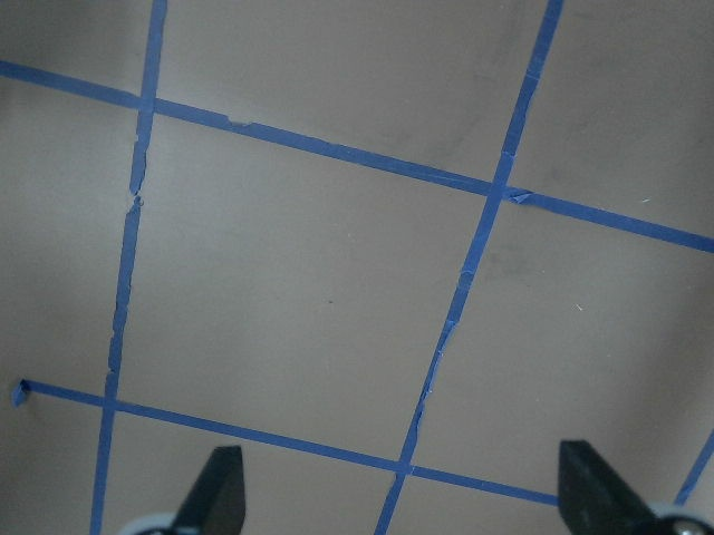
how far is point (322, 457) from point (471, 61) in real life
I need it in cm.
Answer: 31.9 centimetres
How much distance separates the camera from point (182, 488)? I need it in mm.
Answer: 437 millimetres
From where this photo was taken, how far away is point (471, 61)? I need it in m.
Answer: 0.331 metres
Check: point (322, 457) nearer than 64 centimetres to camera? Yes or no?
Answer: yes
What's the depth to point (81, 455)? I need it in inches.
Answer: 16.8 inches
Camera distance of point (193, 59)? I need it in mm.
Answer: 334 millimetres
